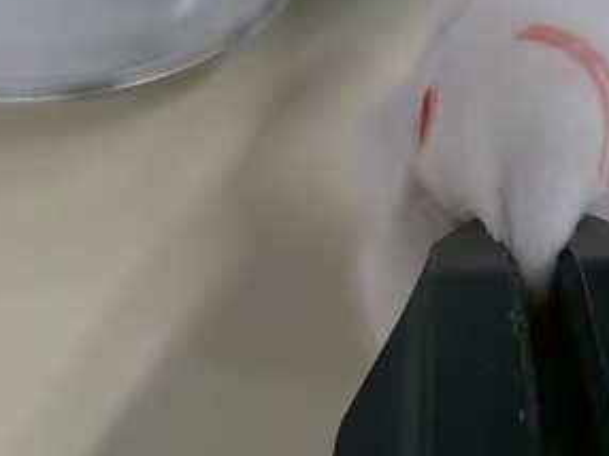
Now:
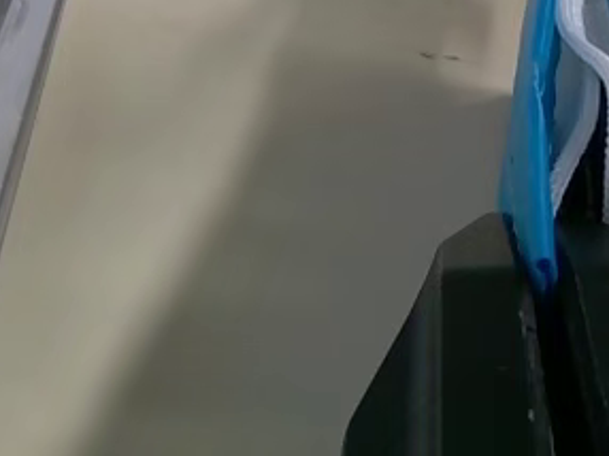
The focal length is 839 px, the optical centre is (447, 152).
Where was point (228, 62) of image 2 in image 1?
out of view
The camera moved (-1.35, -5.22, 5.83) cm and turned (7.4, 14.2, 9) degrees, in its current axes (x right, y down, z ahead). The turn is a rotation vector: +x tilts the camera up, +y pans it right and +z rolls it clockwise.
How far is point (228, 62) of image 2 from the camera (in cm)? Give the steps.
Same point in image 1: out of view, so can't triangulate
Depth by eye ≈ 24.5 cm
